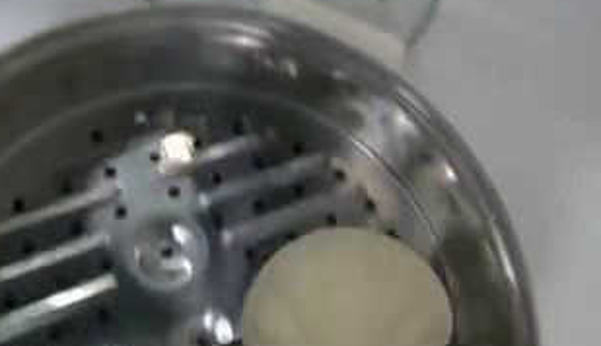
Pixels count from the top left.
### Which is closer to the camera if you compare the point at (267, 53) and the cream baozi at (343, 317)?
the cream baozi at (343, 317)

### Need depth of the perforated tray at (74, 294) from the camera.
12.6 inches

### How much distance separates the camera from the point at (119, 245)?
13.0 inches

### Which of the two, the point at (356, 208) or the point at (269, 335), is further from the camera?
the point at (356, 208)

